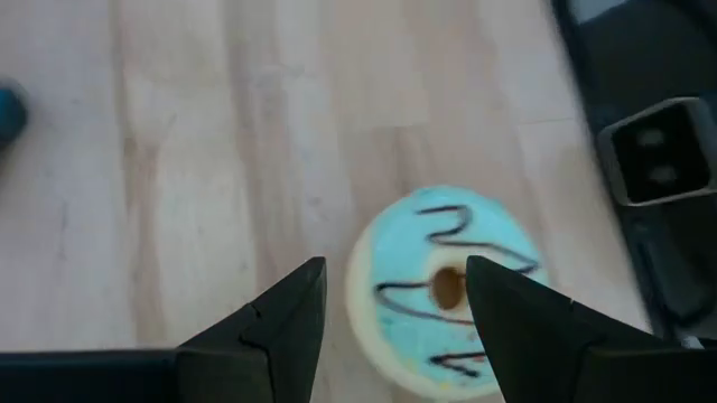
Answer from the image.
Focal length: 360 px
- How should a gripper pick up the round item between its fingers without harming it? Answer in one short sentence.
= Close the fingers gently on opposite sides of its outer edge and lift it without squeezing hard.
- Checking: how far is the toy donut at <447, 293> from my camera right now in millimetres? Leave out the unit.
= 135
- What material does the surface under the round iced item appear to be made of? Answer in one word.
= Wood
- What's the camera's distance to the point at <387, 219> in millimetres? Leave out the unit.
= 138
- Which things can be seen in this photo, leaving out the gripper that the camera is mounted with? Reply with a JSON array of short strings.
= ["donut with blue icing", "wooden surface", "black object with a silver-framed rectangle", "dark teal object at the left edge"]
